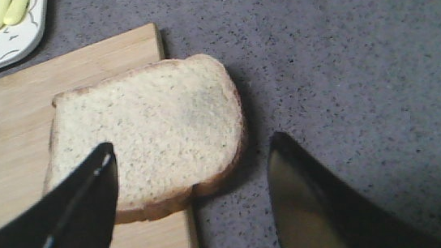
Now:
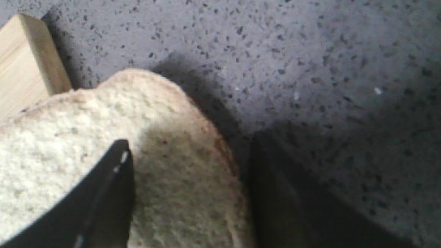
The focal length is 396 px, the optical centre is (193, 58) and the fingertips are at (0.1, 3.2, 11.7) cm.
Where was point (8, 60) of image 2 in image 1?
[141, 42]
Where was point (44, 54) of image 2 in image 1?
[160, 47]
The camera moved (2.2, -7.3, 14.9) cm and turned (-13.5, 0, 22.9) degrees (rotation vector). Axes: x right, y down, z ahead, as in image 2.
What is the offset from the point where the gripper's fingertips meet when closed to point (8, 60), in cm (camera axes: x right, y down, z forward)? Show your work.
Same point in image 1: (141, 42)
Lens distortion: small
Corrected for the turn = (141, 42) rotated by (13.5, 0, -22.9) degrees = (118, -29)
Parallax in x = 118 - 8 = 110 px
Pixels from centre = 118 - 193 = -75 px
Depth = (focal length × move right - pixels from centre × move ahead) / parallax = (396 × 2.2 - (-75) × 14.9) / 110 = (871.2 - (-1117.5)) / 110 = 1988.7 / 110 = 18.1 cm
Right of the camera = (x - centre x) × depth / focal length = (8 - 193) × 18.1 / 396 = -8.5 cm
Down from the camera = (y - centre y) × depth / focal length = (60 - 58) × 18.1 / 396 = 0.1 cm
From the fingertips = (right, down, depth) - fingertips = (-8.5, 0.1, 18.1) - (0.1, 3.2, 11.7) = (-8.6, -3.1, 6.4) cm
Between the fingers? no
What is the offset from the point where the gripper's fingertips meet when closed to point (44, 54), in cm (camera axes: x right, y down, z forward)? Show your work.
Same point in image 1: (160, 47)
Lens distortion: small
Corrected for the turn = (160, 47) rotated by (13.5, 0, -22.9) degrees = (138, -32)
Parallax in x = 138 - 44 = 94 px
Pixels from centre = 138 - 193 = -55 px
Depth = (focal length × move right - pixels from centre × move ahead) / parallax = (396 × 2.2 - (-55) × 14.9) / 94 = (871.2 - (-819.5)) / 94 = 1690.7 / 94 = 18.0 cm
Right of the camera = (x - centre x) × depth / focal length = (44 - 193) × 18.0 / 396 = -6.8 cm
Down from the camera = (y - centre y) × depth / focal length = (54 - 58) × 18.0 / 396 = -0.2 cm
From the fingertips = (right, down, depth) - fingertips = (-6.8, -0.2, 18.0) - (0.1, 3.2, 11.7) = (-6.9, -3.4, 6.3) cm
Between the fingers? no
